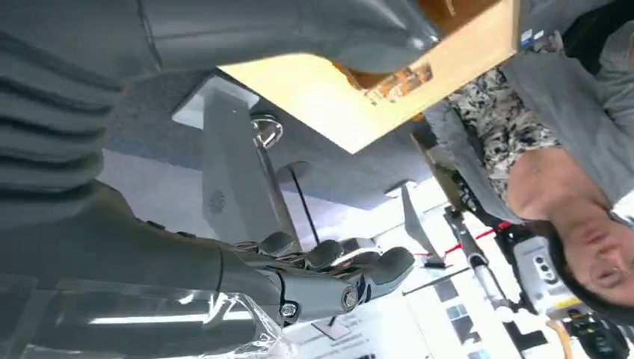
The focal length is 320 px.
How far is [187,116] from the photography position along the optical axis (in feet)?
4.860

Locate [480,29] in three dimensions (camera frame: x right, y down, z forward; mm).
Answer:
(255, -238, 502)

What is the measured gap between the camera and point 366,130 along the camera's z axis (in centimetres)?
66.3

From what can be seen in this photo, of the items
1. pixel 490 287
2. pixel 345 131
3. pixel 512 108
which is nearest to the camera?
pixel 345 131

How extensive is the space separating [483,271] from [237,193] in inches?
54.96

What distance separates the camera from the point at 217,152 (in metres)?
1.299

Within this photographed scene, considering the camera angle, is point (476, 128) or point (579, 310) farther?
point (579, 310)

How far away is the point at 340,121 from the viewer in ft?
1.952

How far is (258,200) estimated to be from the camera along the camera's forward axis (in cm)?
129.6

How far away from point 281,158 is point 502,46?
1.800 m

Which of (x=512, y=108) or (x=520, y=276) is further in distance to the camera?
(x=520, y=276)

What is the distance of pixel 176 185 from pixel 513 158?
1847mm

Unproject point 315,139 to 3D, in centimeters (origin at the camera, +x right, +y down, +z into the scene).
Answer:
(-1.7, -28.9, 221.3)

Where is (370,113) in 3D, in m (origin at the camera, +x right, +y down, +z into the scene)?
(0.099, -0.129, 0.609)

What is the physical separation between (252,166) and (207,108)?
0.326 m

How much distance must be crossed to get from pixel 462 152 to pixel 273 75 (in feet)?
2.306

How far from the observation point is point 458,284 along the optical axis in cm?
527.7

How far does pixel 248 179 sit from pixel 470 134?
2.717 ft

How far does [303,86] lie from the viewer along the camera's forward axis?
474 mm

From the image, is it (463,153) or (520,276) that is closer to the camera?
(463,153)

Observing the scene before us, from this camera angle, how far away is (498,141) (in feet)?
2.813

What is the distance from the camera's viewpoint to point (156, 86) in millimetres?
1313

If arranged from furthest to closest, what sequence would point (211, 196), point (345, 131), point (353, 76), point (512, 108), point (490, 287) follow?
point (490, 287) → point (211, 196) → point (512, 108) → point (345, 131) → point (353, 76)
